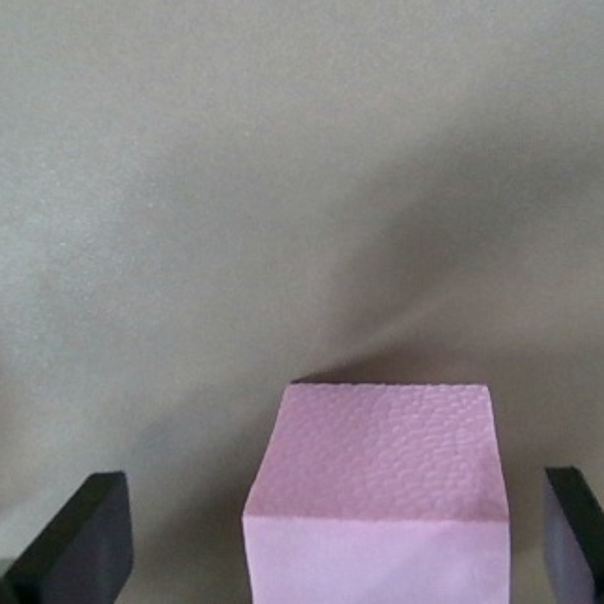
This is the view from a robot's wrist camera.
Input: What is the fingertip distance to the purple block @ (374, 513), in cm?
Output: 1.6 centimeters
